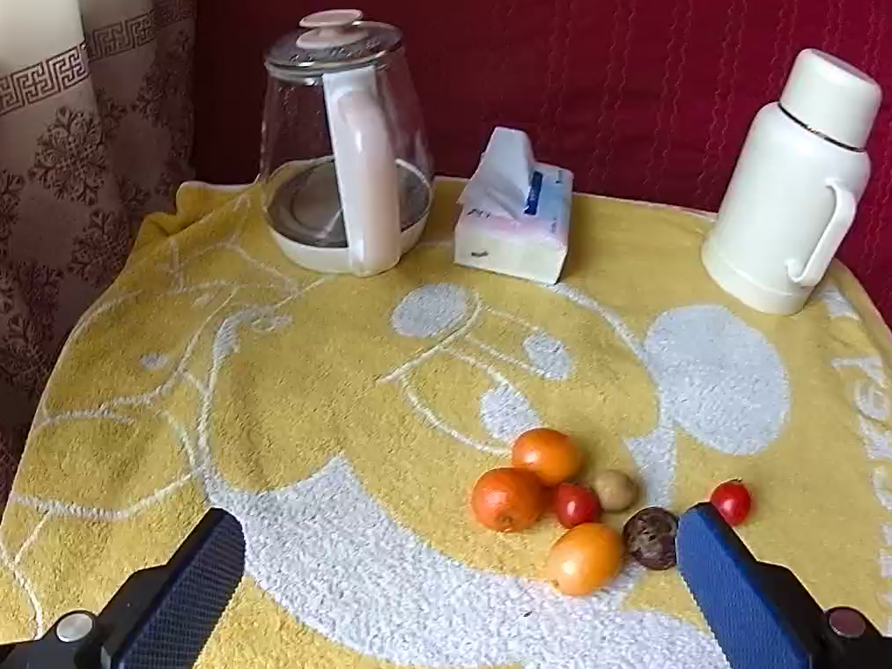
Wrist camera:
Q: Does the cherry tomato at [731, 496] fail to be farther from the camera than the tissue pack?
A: Yes
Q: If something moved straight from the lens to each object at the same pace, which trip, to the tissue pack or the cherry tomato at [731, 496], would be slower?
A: The tissue pack
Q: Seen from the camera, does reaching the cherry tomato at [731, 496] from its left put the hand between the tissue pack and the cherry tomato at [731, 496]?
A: Yes
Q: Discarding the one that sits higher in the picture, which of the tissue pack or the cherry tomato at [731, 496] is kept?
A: The cherry tomato
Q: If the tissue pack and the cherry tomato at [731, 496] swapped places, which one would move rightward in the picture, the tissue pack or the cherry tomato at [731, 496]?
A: The tissue pack
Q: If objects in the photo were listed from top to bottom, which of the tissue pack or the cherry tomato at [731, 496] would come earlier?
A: The tissue pack
